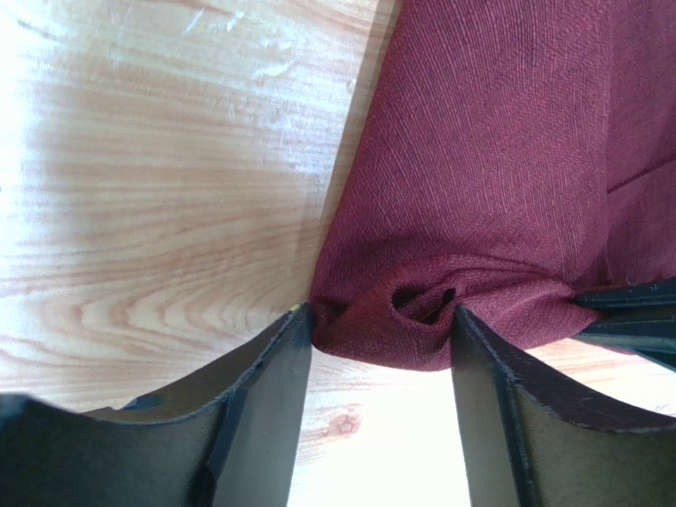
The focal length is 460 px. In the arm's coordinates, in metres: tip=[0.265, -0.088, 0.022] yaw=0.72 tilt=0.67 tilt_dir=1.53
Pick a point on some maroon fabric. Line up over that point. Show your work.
Maroon fabric: at (588, 124)
Going straight down, the gripper lands at: (380, 316)
Offset right in the image: about 0.093 m
Offset up in the image: about 0.056 m
Image right, in the arm's axes = (cos(yaw), sin(yaw)) = (cos(0.72), sin(0.72)) = (0.752, 0.659)
Image up, in the arm's axes = (-sin(yaw), cos(yaw)) = (-0.659, 0.752)
Move = offset right * image right + offset up * image up = 0.093 * (0.752, 0.659) + 0.056 * (-0.659, 0.752) = (0.033, 0.103) m
New position = tip + move = (0.265, -0.088) + (0.033, 0.103) = (0.298, 0.015) m
Distance to move = sqrt(0.033^2 + 0.103^2) = 0.108 m
Lined up to begin with (within 0.02 m)? 0.108 >= 0.02, so no
